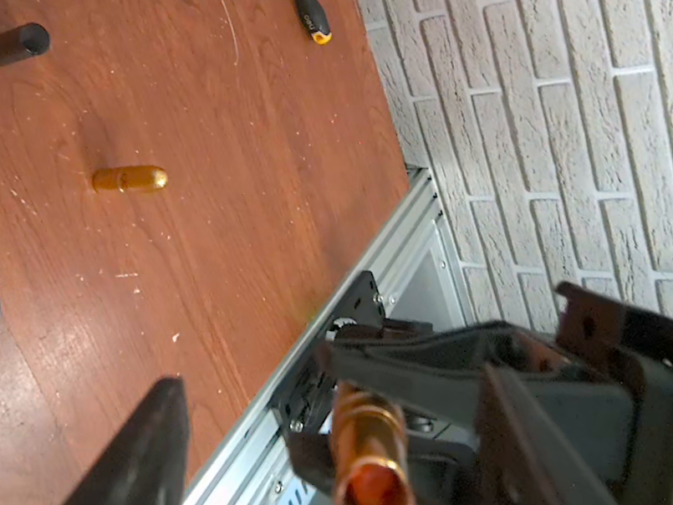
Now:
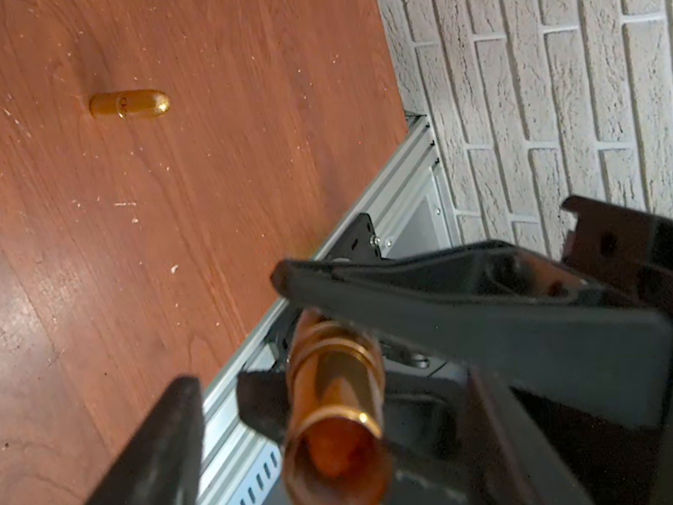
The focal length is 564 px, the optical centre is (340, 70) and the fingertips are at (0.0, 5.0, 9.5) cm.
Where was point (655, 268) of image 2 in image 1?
[620, 350]
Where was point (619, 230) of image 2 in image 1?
[597, 315]
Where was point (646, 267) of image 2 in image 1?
[615, 348]
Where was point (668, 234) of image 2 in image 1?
[634, 320]
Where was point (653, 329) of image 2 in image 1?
[617, 401]
